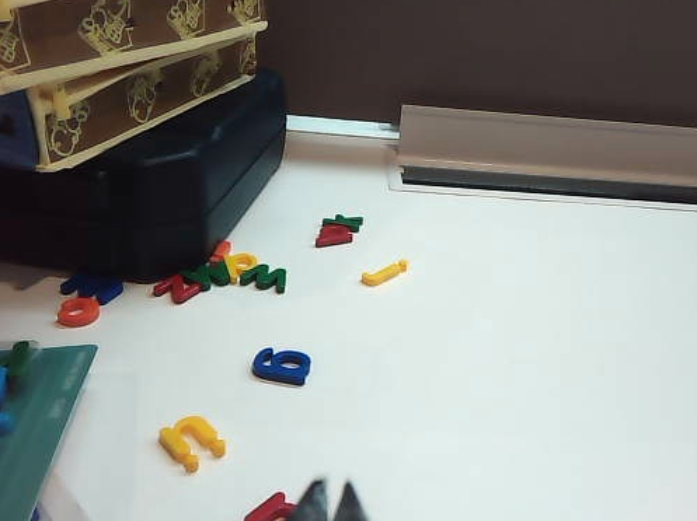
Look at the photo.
Relative to the camera, is point (293, 53) nearer than point (439, 430)?
No
Please determine whether point (389, 303) is closer to the camera than point (455, 46).
Yes
Is point (480, 518) in excess of 20 cm from the lens?
Yes
Guess how far point (442, 367) is from the lens. [cm]
37.7
